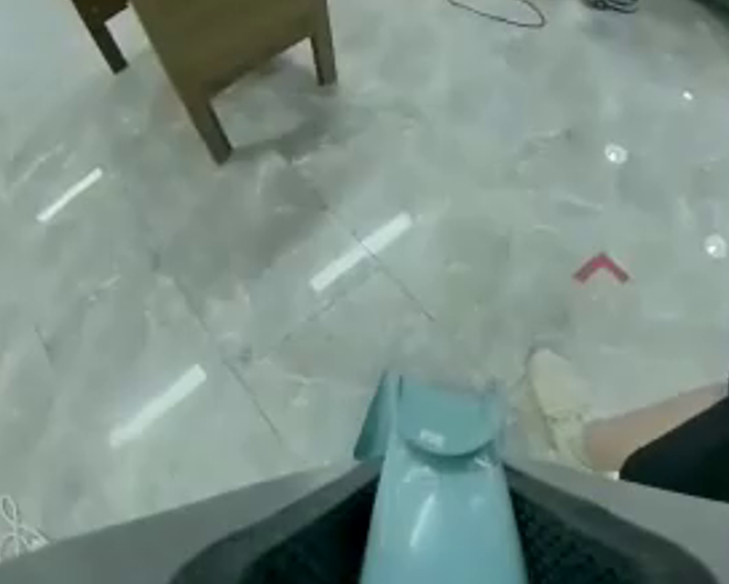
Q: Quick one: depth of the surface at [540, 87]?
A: Along the camera's viewing axis, the surface at [540, 87] is 1.100 meters out.
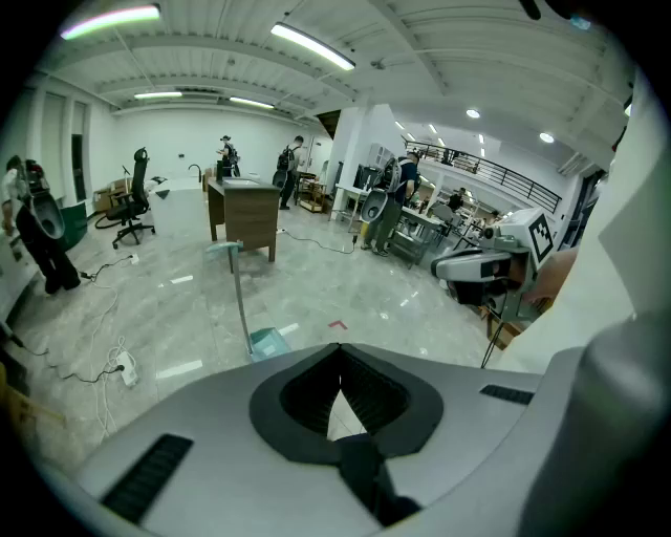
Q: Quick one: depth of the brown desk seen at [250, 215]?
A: Along the camera's viewing axis, the brown desk seen at [250, 215] is 1.146 meters out.
